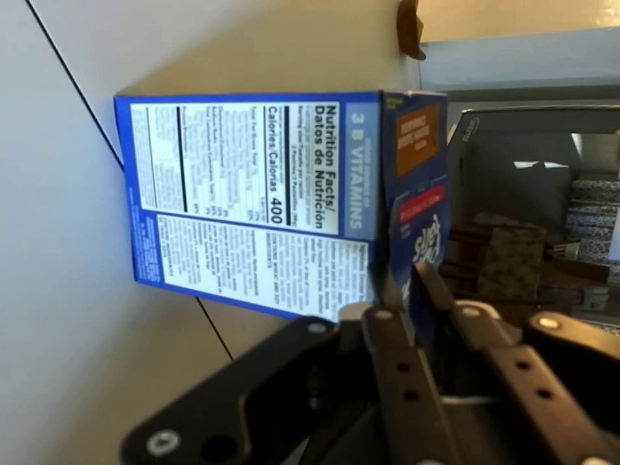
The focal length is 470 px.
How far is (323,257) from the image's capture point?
0.609 ft

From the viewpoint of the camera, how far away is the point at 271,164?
0.19 meters

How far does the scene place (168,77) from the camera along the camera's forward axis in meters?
0.26

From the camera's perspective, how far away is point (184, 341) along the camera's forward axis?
0.951ft

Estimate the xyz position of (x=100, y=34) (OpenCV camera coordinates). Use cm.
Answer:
(-9.5, -9.0, 21.9)

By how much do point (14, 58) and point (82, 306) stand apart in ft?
0.36

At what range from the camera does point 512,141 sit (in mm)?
489

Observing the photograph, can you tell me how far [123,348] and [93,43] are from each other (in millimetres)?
151

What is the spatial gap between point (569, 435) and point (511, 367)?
2.2 centimetres

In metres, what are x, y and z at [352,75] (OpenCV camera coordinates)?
(0.040, -0.146, 0.441)

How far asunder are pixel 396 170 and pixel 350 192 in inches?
0.74

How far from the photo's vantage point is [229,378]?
101 mm

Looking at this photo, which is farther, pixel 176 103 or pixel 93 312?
pixel 93 312

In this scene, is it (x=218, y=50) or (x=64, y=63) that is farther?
(x=218, y=50)

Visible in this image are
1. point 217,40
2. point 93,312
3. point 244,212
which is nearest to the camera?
point 244,212

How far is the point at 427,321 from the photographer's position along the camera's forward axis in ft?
0.50

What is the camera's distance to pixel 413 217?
19.1cm

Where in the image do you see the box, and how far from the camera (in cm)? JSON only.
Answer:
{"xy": [245, 194], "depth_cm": 19.8}
